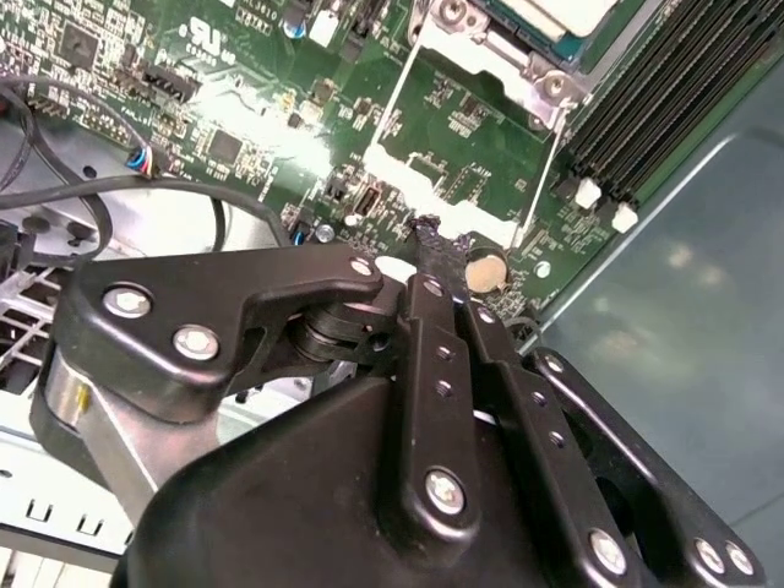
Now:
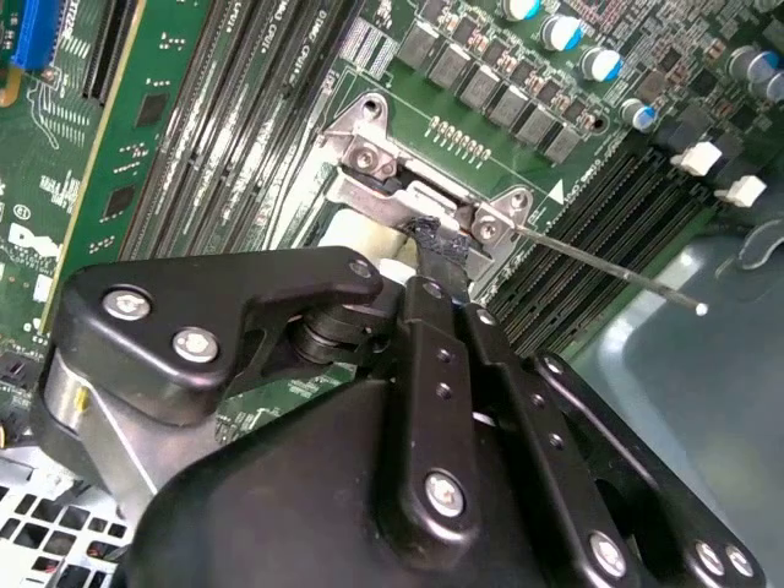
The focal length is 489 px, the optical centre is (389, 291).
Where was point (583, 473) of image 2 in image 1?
on the gripper
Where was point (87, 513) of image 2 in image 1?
hidden
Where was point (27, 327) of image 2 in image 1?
[183, 30]
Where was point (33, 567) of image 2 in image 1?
hidden
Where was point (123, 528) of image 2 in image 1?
hidden
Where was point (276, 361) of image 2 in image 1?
on the gripper
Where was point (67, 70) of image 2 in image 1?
out of view
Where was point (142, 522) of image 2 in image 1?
on the gripper
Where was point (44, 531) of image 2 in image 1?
hidden
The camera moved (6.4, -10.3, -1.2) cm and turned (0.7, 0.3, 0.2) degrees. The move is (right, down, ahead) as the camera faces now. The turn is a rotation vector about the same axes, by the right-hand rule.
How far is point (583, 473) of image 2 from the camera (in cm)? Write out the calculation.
In image 1: it moves with the camera, so can't triangulate
Estimated depth ≈ 7.9 cm
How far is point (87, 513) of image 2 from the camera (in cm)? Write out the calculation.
In image 1: hidden, so can't triangulate
Estimated depth ≈ 25.2 cm
